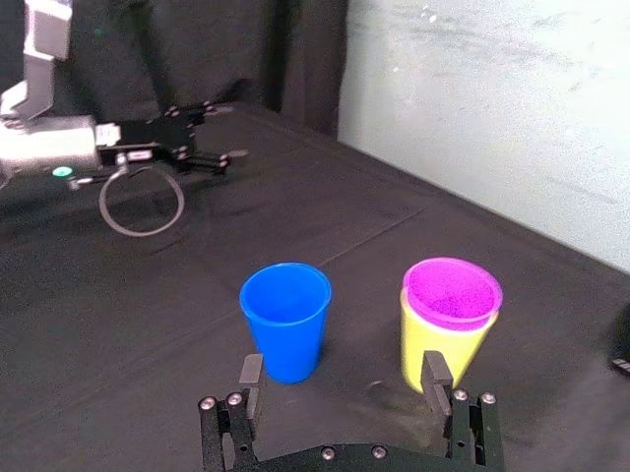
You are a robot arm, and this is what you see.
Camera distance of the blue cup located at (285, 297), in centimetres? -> 32.0 centimetres
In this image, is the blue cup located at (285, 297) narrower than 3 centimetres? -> no
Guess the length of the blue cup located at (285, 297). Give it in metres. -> 0.090 metres
